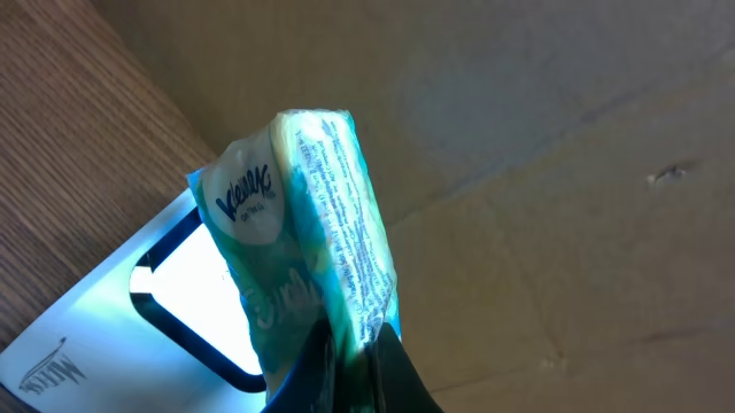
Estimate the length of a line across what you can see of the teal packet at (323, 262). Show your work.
True size ≈ 4.0 cm
Edge pixels: (239, 288), (387, 243)
Size in pixels = √((387 - 239)² + (288 - 243)²) = 155 px
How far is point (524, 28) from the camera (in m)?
0.183
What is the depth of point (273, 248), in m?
0.087
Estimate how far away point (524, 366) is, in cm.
27.0
